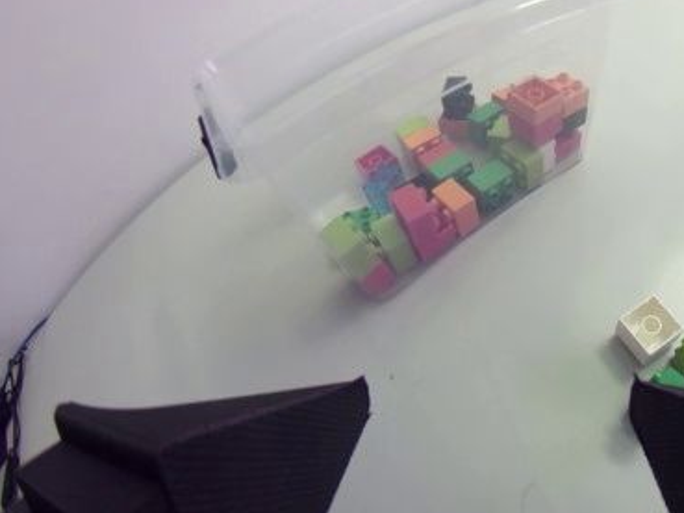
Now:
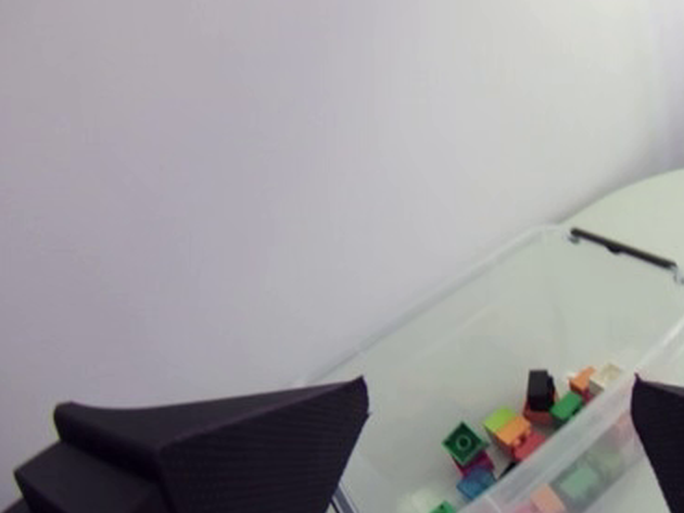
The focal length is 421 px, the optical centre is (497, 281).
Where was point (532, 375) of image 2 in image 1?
[450, 81]
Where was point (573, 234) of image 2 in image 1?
out of view
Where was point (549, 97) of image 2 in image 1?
out of view
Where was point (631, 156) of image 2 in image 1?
out of view
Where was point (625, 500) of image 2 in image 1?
[542, 211]
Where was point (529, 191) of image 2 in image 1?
out of view
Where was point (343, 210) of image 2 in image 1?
out of view
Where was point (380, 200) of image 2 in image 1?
out of view
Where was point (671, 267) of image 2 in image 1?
out of view
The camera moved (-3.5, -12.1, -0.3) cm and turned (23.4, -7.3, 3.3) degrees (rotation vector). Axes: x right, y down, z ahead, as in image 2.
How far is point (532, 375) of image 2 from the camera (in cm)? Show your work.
In image 1: (450, 81)
Lens distortion: too large to triangulate
Depth by eye ≈ 40.9 cm
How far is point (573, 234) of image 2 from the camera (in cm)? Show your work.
In image 1: out of view, so can't triangulate
Depth by eye ≈ 36.8 cm
